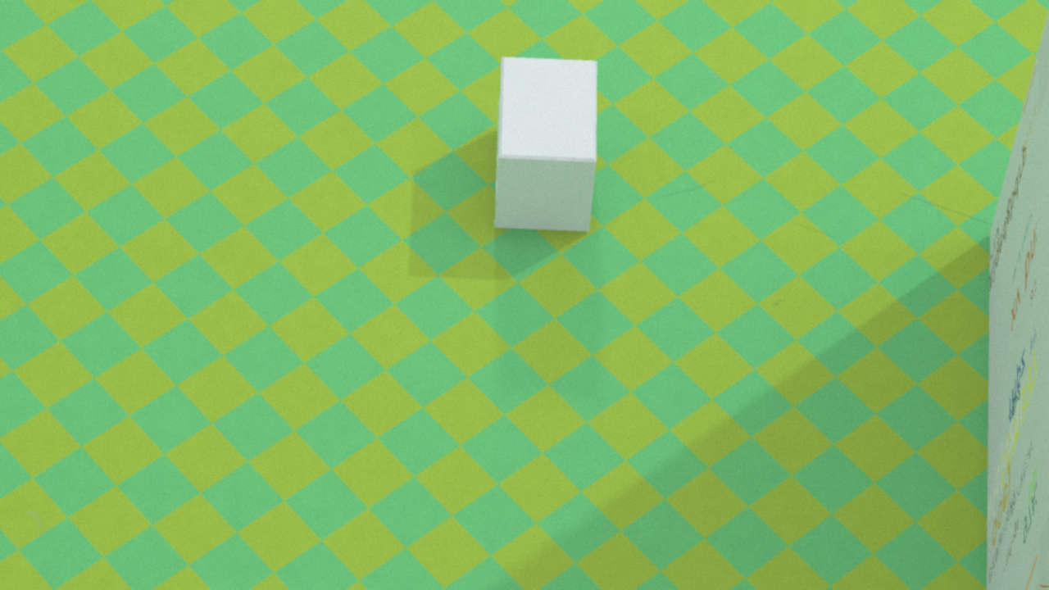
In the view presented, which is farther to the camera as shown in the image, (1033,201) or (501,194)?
(501,194)

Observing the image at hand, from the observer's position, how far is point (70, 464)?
106.0 centimetres

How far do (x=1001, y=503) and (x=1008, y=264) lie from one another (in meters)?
0.087

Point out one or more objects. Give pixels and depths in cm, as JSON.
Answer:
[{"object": "block", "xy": [546, 144], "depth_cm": 109.5}]

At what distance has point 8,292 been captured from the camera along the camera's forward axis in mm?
1100

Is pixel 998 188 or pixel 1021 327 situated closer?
pixel 1021 327

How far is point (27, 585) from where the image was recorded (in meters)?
1.033

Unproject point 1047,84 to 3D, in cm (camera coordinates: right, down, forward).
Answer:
(16.5, -6.6, 102.1)

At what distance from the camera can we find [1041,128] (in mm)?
1026

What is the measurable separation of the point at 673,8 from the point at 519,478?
0.213 meters

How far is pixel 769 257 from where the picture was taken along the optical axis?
112.2 centimetres

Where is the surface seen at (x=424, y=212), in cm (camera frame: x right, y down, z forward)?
(-3.5, -2.9, 112.7)

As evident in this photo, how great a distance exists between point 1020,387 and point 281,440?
0.795ft

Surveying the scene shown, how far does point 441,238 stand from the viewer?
44.14 inches

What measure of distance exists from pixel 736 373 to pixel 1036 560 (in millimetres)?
176

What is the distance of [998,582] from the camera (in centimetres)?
102.0

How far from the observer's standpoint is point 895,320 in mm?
1109

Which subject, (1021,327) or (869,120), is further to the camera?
(869,120)
